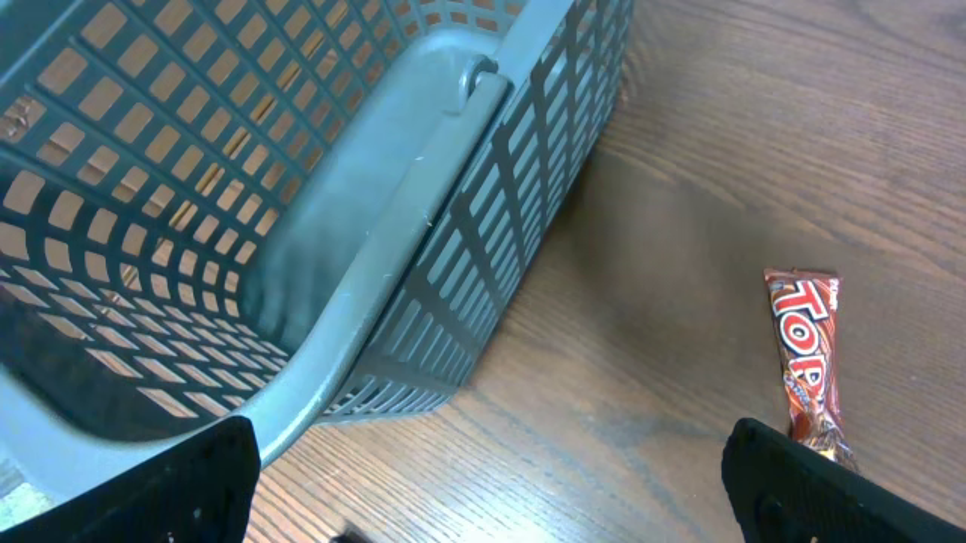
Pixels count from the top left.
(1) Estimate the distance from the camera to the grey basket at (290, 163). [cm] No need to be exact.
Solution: Maybe 44 cm.
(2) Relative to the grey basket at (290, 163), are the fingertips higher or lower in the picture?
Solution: In the picture, the fingertips appear lower than the grey basket at (290, 163).
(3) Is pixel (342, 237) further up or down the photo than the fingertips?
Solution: In the photo, pixel (342, 237) appears further up.
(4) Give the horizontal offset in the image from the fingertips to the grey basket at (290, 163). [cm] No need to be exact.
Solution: 18 cm to the left.
